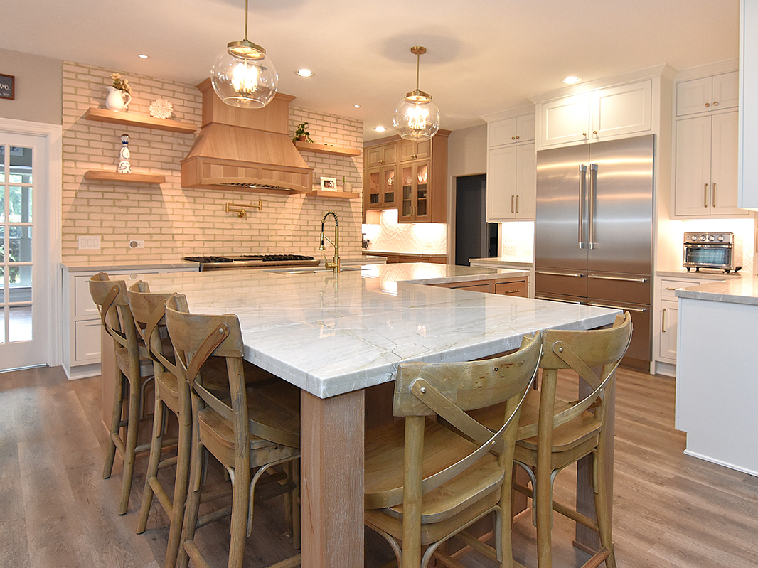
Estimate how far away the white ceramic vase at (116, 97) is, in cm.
443.8
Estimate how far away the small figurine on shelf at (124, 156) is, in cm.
459.0
